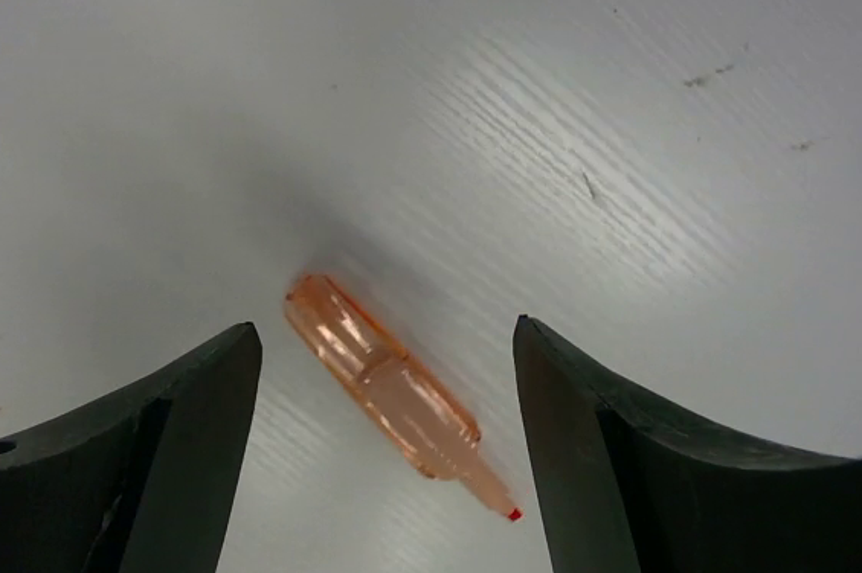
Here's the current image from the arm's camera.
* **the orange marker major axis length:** 4.6 inches
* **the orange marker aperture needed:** 1.0 inches
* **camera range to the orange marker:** 8.2 inches
